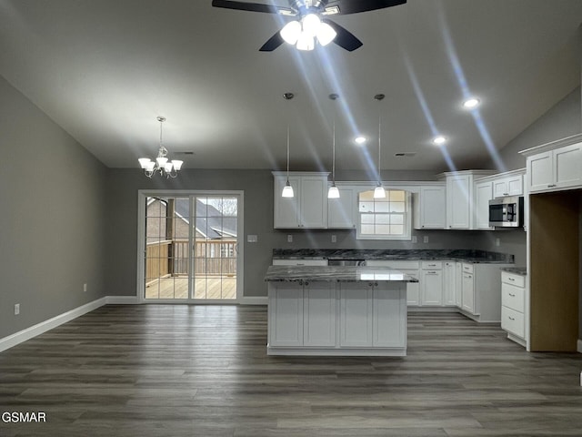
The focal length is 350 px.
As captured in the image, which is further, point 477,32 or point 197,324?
point 197,324

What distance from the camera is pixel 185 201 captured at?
257 inches

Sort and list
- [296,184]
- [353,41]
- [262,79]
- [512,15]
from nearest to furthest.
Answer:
[353,41] < [512,15] < [262,79] < [296,184]

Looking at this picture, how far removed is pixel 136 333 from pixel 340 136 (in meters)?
3.91

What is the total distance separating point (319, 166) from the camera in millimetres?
6250

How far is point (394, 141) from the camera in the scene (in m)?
5.38

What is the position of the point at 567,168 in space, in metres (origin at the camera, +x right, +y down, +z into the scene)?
(2.70, -0.48, 3.42)

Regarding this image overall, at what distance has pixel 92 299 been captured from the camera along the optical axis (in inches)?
232

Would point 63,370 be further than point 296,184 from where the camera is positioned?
No

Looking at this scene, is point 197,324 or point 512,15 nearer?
point 512,15

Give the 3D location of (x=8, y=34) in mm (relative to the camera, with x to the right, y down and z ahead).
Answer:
(-2631, -1716, 3277)

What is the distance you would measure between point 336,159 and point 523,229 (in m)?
2.98

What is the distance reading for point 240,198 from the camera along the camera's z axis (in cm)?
645

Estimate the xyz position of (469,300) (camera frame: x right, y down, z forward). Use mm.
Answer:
(2705, 1246, 5324)

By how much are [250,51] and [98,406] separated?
3.37m

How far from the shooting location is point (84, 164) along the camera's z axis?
562 cm

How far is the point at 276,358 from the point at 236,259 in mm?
2887

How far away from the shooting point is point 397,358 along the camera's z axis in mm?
3734

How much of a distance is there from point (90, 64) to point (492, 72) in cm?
427

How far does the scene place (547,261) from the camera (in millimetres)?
4023

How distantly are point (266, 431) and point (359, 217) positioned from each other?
14.7ft

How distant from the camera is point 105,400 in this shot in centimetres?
279

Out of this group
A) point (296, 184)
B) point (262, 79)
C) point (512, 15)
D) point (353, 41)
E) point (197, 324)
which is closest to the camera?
point (353, 41)
